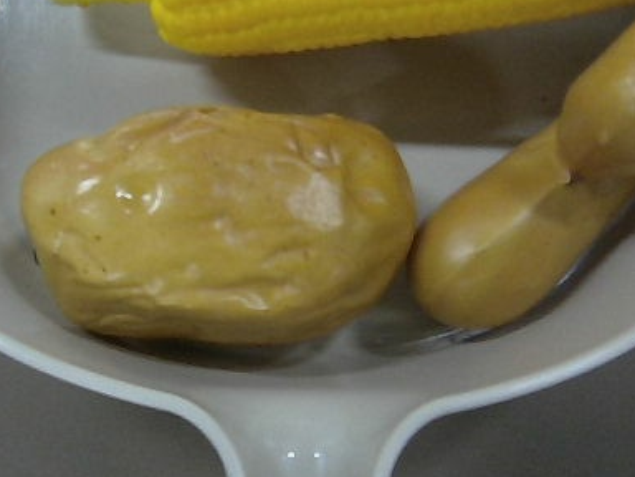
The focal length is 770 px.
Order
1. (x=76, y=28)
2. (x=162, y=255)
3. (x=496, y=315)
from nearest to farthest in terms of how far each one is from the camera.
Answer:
(x=162, y=255) < (x=496, y=315) < (x=76, y=28)

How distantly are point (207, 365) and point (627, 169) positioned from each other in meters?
0.104

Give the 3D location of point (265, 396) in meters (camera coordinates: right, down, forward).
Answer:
(-0.011, 0.032, 0.156)

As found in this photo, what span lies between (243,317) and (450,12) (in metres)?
0.086

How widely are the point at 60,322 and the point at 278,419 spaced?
6.1 centimetres

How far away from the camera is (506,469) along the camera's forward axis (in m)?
0.213

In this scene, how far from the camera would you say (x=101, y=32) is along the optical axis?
214mm

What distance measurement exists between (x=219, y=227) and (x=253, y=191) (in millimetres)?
11

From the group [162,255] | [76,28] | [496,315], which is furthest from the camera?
[76,28]

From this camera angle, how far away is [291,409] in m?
0.154

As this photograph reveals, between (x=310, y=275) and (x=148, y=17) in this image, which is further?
(x=148, y=17)

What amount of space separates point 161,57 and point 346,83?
2.07 inches

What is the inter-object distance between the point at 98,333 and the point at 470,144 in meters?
0.112

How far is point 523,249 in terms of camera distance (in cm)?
18.0

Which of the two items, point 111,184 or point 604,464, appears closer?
point 111,184

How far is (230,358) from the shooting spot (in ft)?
0.618

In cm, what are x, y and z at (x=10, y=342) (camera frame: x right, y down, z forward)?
(-6.3, 2.1, 15.3)

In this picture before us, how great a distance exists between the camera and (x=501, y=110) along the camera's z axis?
218 millimetres

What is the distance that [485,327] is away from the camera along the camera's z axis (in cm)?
18.9

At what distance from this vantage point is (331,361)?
0.190 m

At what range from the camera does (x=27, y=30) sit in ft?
0.697

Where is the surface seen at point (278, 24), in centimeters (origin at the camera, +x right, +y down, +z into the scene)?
(-0.9, -5.1, 18.4)

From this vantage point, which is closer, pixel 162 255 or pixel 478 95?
pixel 162 255
